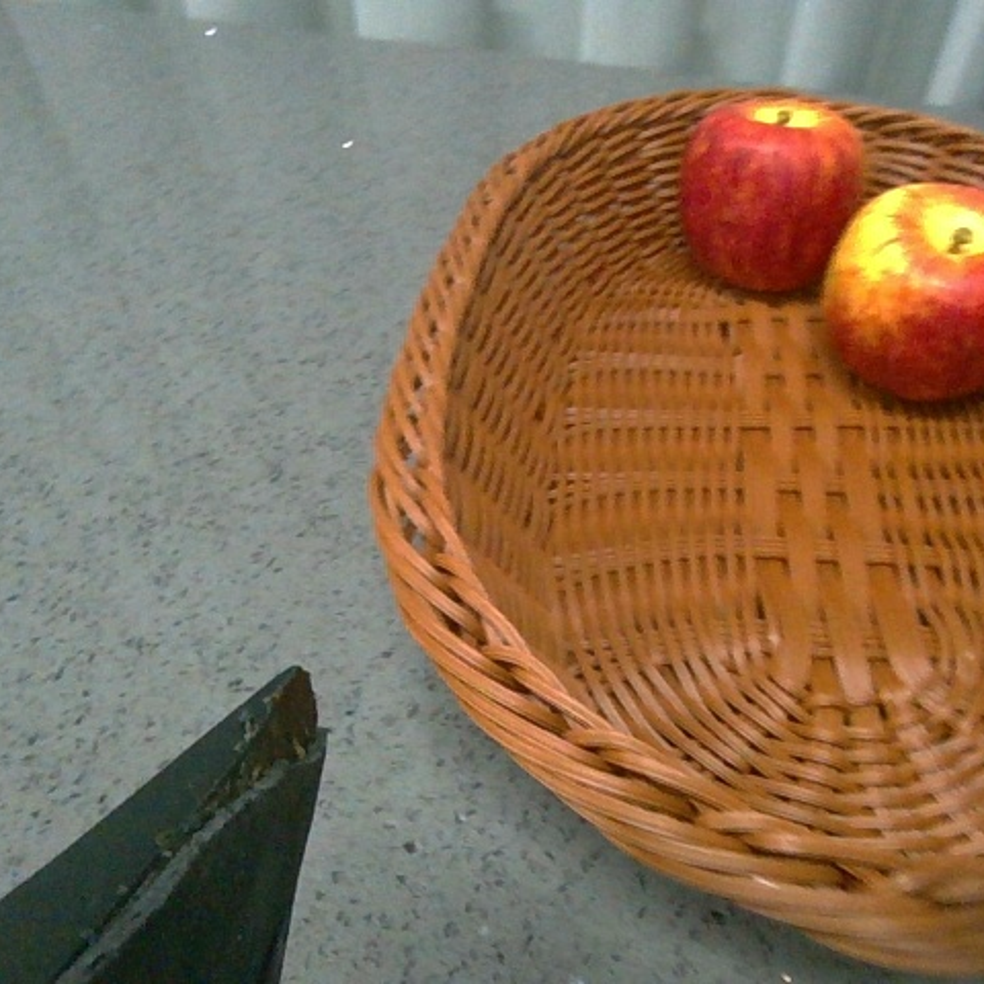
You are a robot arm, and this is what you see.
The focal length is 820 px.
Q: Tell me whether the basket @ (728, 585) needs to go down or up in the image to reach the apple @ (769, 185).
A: Up.
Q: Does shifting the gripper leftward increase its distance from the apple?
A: Yes.
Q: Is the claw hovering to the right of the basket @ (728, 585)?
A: No.
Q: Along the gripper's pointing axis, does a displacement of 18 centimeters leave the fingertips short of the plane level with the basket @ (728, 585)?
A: No.
